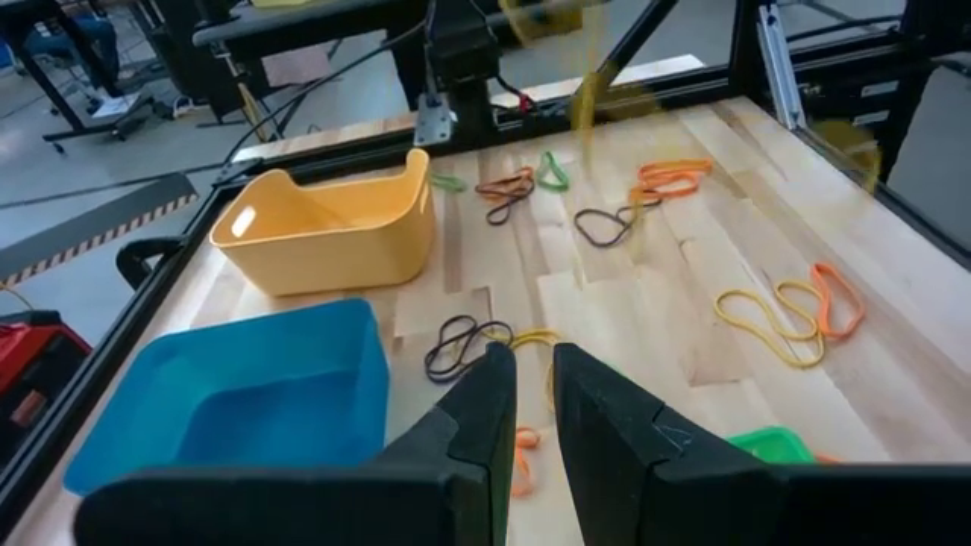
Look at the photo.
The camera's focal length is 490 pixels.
Pulling the green basket at [774, 442] toward the side edge of the photo it's closest to: right or left?
Answer:
right
Which direction, left or right, would a camera pan that heads away from the green basket at [774, 442]?
Answer:
left
For someone being photographed and looking back at this camera, is the yellow basket at [336, 235] on their left or right?
Answer:
right
